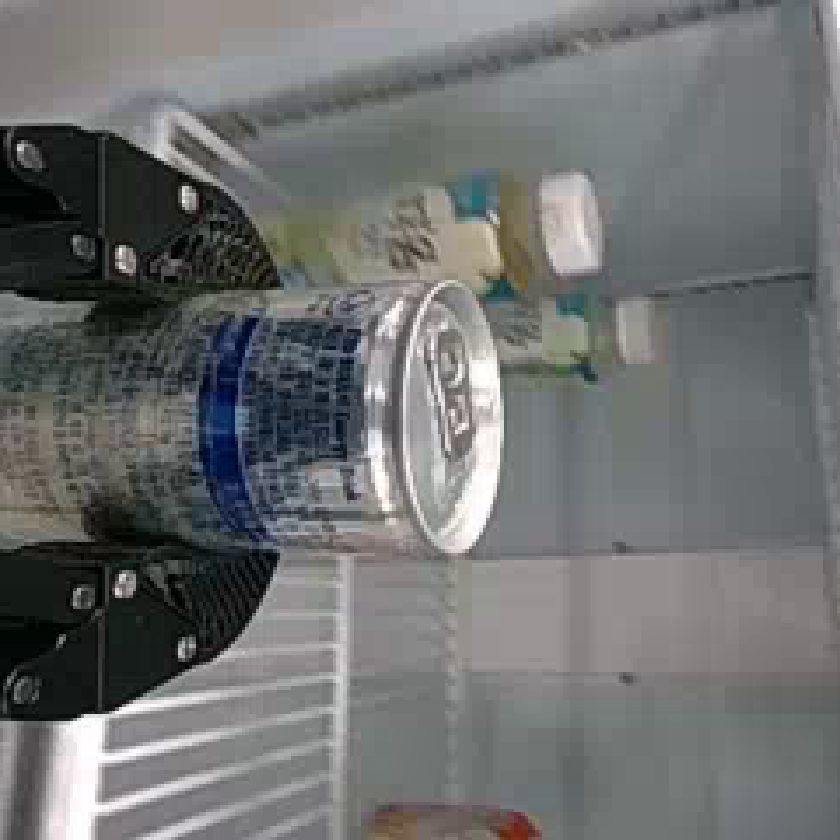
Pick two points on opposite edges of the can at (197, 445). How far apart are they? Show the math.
True span ≈ 4.7 cm
Opposite edges: (197, 299), (197, 544)
Span in pixels = 544 - 299 = 245 px
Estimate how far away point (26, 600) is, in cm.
10.9
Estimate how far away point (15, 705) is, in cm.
10.7
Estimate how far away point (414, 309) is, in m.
0.137
